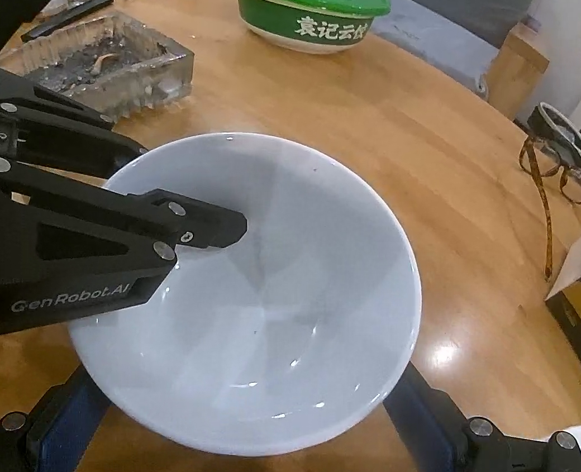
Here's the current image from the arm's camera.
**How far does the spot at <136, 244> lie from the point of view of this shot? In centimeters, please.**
8.4 cm

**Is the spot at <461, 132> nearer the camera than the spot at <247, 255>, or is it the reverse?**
the spot at <247, 255>

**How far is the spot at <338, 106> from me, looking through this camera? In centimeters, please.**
27.2 cm

